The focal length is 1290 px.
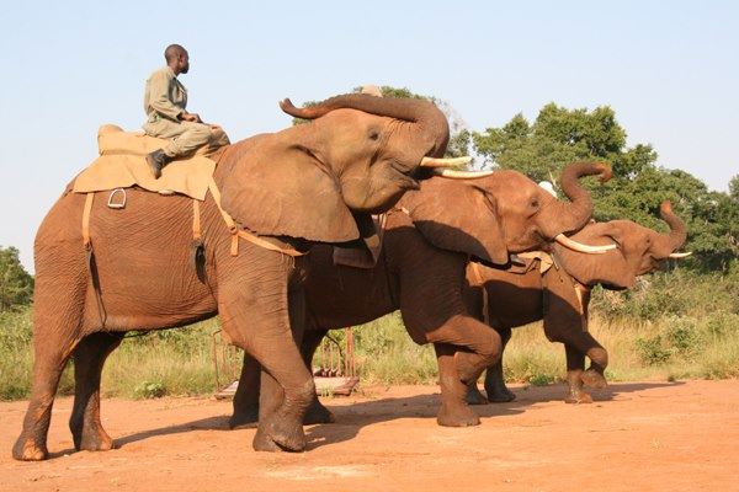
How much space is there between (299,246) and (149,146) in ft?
5.12

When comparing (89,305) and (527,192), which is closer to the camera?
(89,305)

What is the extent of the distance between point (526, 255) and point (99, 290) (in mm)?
5264

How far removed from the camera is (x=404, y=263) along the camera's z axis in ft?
37.7

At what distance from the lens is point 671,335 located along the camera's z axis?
19.8 meters

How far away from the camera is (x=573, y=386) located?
44.3 ft

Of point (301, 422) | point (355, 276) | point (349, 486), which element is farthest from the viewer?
point (355, 276)

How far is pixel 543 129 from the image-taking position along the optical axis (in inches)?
1409

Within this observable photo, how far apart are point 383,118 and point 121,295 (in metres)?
2.50

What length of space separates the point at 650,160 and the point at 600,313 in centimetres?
1102

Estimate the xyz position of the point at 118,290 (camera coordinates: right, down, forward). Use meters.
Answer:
(-1.97, 0.35, 10.16)

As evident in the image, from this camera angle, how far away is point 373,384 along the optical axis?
675 inches

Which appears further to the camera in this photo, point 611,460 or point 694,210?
point 694,210

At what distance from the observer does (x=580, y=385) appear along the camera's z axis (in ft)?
44.5

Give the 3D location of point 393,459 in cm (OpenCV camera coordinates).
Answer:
(17, 154, 930)

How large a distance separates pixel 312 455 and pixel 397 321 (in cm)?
1141

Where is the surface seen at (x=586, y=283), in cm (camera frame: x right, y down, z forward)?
(238, 41, 1412)

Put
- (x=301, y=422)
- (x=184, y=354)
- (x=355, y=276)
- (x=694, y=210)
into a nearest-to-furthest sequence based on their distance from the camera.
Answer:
1. (x=301, y=422)
2. (x=355, y=276)
3. (x=184, y=354)
4. (x=694, y=210)

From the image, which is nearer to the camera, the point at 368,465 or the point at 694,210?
the point at 368,465

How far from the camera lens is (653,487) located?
25.5 feet

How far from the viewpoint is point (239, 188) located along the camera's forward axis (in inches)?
389

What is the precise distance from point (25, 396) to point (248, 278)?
8.31 metres

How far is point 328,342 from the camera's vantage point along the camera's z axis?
1762 cm
